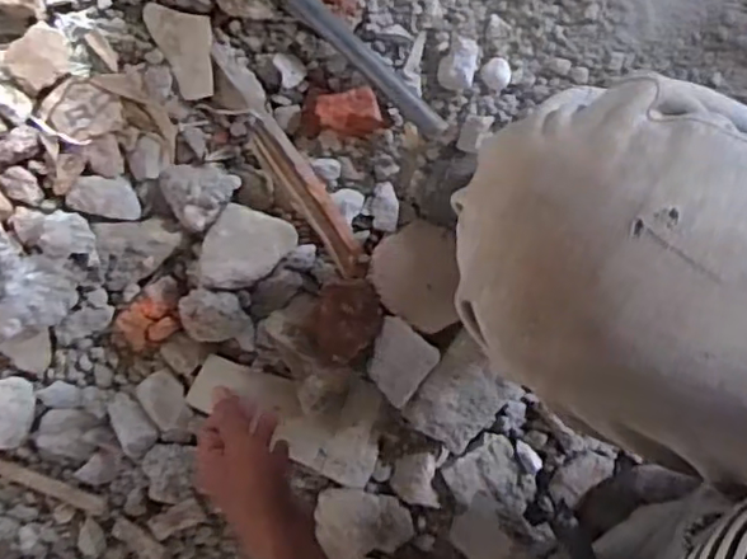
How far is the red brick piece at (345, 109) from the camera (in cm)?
70.1
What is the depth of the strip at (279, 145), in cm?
71.1
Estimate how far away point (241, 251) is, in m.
0.695
